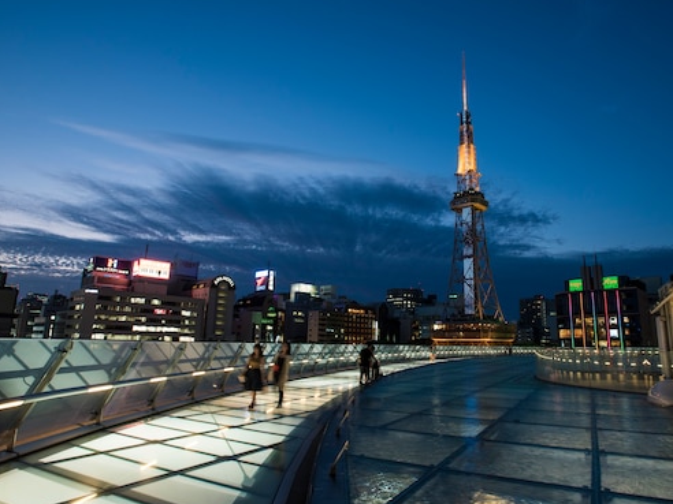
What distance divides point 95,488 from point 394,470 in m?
3.45

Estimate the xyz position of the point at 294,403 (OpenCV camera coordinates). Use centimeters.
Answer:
(-105, 394, 1156)

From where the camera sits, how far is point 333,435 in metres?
7.73

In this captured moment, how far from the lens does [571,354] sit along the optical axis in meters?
21.7

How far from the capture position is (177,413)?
1006cm

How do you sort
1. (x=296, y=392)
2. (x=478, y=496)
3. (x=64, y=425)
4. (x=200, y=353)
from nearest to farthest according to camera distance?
1. (x=478, y=496)
2. (x=64, y=425)
3. (x=200, y=353)
4. (x=296, y=392)

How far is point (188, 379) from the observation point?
37.6 ft

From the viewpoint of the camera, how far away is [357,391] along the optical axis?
14.2 meters

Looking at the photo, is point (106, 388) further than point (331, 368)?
No

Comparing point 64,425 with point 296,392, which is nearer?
point 64,425

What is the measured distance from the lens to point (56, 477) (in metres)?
5.53

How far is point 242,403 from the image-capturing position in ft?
37.8

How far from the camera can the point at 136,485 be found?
519 cm

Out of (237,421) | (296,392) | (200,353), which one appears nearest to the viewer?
(237,421)

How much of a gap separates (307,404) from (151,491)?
6557 mm

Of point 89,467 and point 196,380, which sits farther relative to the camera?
point 196,380

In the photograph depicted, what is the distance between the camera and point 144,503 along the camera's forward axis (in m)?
4.67

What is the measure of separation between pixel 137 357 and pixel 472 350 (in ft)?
169

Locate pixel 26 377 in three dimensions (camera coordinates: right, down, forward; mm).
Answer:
(-4296, 1765, 6510)

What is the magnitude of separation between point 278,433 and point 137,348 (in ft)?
11.3

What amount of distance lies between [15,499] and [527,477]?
222 inches

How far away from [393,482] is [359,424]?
150 inches

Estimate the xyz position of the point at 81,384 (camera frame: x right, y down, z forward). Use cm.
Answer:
(-414, 218, 756)
